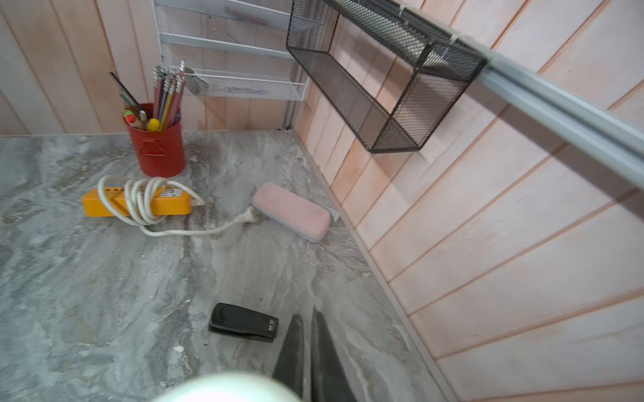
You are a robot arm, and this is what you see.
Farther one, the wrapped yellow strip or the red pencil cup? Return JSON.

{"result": "red pencil cup"}

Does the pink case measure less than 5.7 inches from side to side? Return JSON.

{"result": true}

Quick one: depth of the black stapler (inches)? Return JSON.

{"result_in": 12.9}

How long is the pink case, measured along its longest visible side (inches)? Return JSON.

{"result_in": 6.8}

